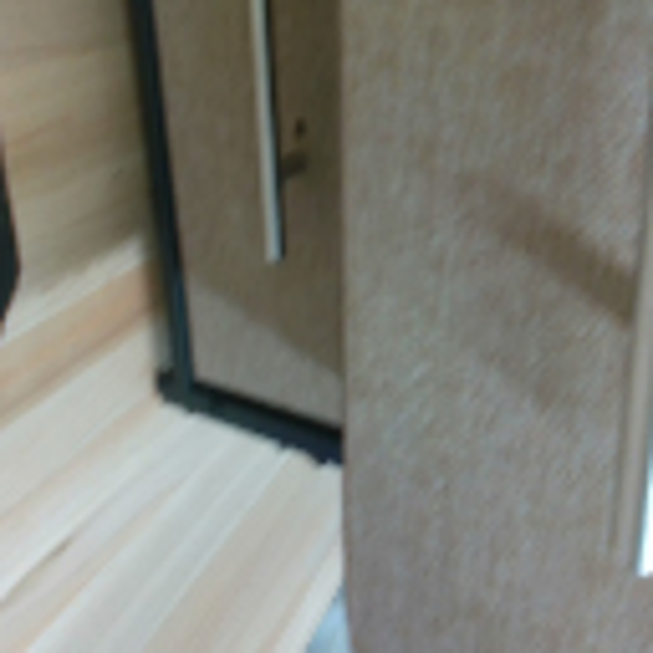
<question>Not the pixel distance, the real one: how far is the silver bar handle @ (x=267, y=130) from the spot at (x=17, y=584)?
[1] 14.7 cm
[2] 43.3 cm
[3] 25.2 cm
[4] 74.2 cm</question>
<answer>3</answer>
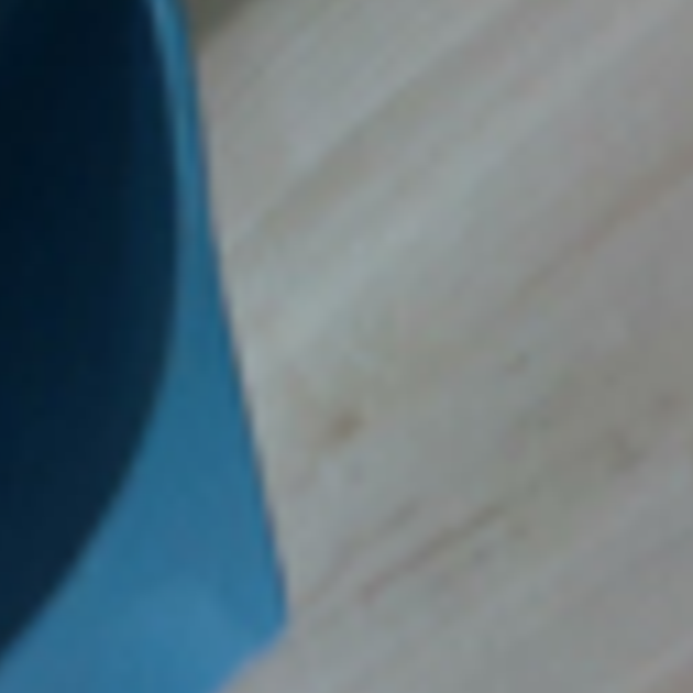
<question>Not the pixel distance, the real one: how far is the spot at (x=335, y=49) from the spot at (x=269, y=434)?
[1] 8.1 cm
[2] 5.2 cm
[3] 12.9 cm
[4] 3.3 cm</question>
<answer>2</answer>
